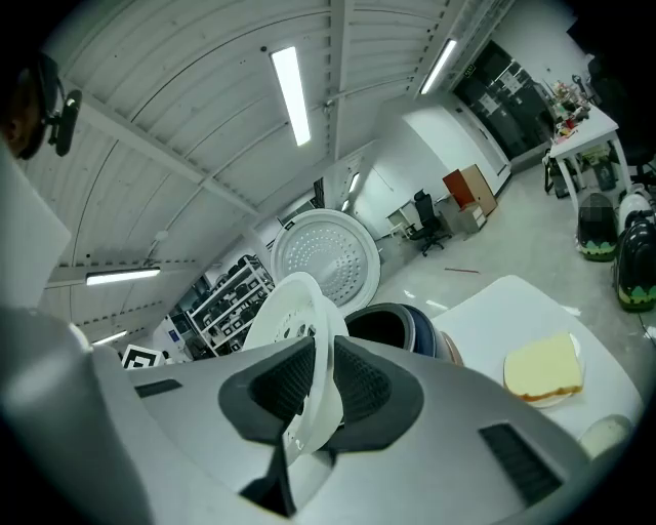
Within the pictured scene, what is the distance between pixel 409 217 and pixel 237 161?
11.876ft

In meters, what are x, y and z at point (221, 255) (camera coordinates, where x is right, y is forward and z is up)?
(-2.392, 3.214, 0.088)

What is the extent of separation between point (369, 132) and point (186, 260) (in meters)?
4.940

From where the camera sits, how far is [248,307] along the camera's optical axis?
2783mm

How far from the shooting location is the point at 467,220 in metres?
1.951

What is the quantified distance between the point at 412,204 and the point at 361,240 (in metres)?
3.574

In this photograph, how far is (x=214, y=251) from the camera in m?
3.065

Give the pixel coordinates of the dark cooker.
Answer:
(399, 329)

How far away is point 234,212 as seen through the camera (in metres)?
2.680

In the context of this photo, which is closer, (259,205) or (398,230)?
(259,205)

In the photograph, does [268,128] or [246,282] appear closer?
[268,128]

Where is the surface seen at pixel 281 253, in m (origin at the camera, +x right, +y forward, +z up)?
(-0.110, 0.383, 0.015)

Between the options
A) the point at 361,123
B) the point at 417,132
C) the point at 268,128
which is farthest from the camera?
the point at 361,123

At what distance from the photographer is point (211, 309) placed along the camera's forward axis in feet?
9.493

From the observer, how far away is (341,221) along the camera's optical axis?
0.327m

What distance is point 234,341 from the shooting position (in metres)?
2.742

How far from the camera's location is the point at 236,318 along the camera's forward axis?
2752 mm

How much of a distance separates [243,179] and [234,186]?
174 mm
